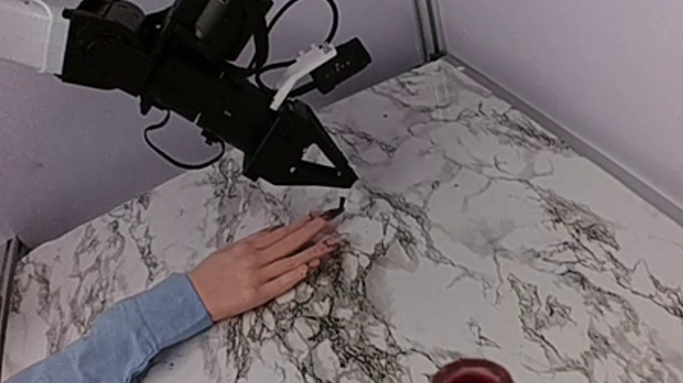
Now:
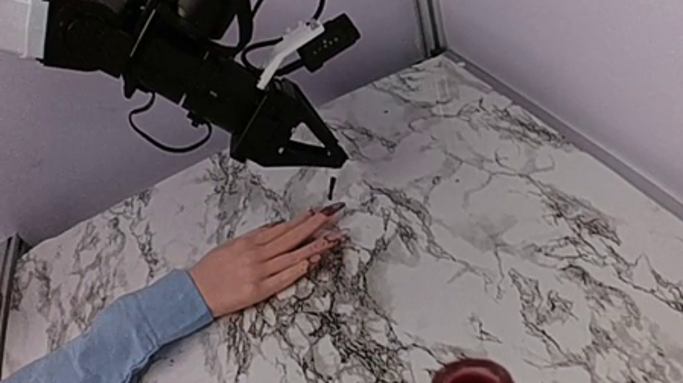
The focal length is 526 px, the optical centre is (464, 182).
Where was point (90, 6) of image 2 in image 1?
moved
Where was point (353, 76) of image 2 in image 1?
[353, 80]
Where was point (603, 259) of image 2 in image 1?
[601, 264]
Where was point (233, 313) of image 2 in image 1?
[232, 317]
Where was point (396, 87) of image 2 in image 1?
[395, 91]
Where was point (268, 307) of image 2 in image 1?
[267, 312]
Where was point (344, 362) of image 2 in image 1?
[343, 367]
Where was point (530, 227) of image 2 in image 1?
[529, 232]
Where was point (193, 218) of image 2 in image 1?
[193, 221]
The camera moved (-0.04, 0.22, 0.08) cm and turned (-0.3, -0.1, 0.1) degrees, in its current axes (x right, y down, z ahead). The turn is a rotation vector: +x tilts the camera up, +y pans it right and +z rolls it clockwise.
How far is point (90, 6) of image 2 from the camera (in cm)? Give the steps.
In image 1: it moved, so can't triangulate
Depth ≈ 30.6 cm
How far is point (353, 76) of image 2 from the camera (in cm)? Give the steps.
In image 1: (353, 80)
Lens distortion: small
With the camera's turn undone = (353, 80) rotated by (0.3, 0.1, -0.1) degrees = (354, 77)
Disparity in x = 354 − 353 = 1 px, too small to triangulate
Depth ≈ 79.2 cm
